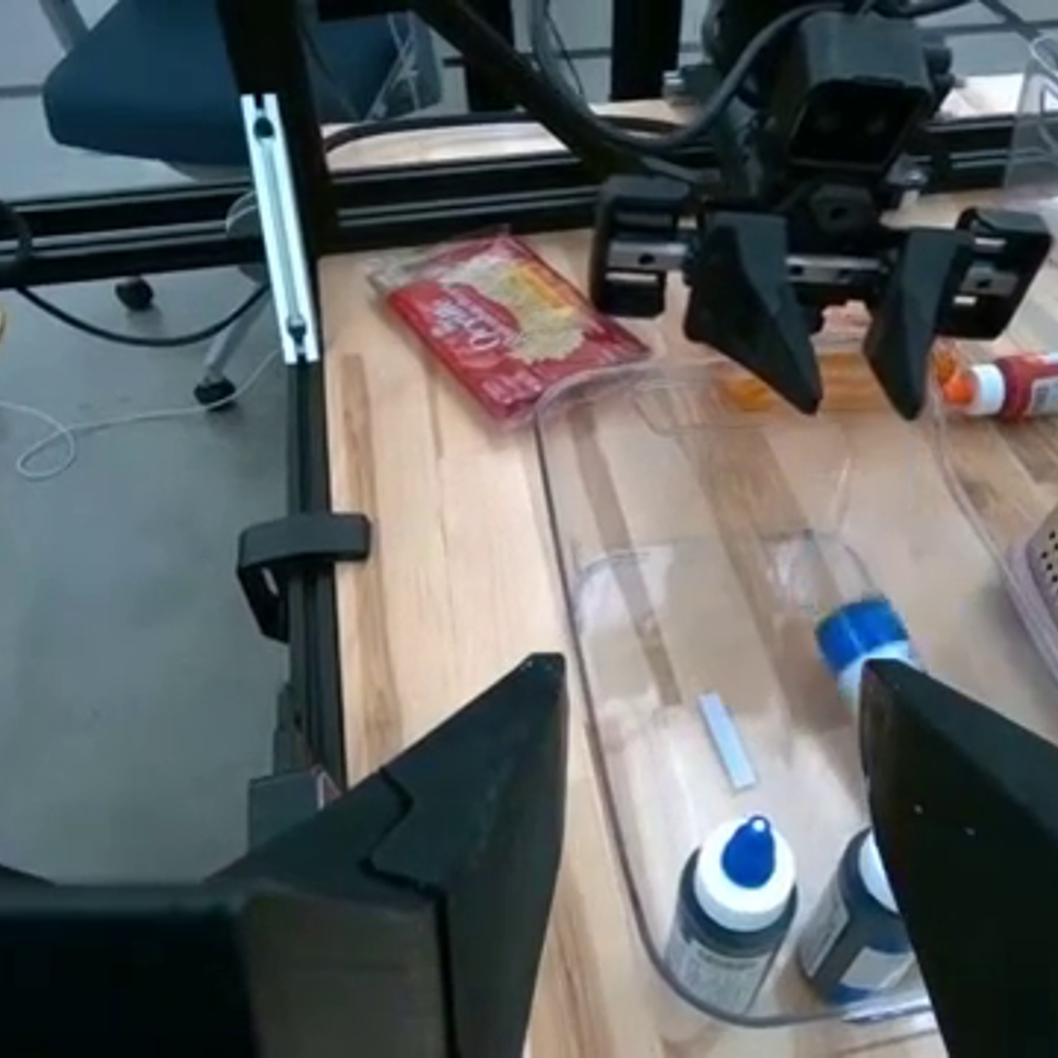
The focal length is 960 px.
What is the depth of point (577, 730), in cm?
40.2
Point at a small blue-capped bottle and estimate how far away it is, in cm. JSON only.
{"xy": [733, 915], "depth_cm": 26.3}
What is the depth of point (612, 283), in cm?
38.6
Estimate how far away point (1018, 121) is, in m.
0.698
